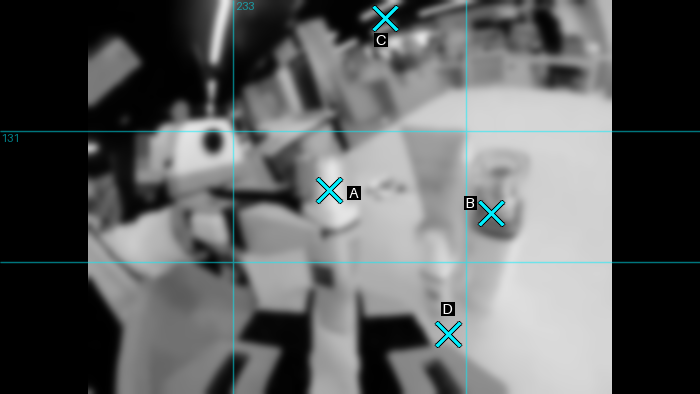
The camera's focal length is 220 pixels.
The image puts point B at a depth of 5 inches.
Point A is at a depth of 5 inches.
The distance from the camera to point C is 135 inches.
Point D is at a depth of 7 inches.
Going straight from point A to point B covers 4 inches.
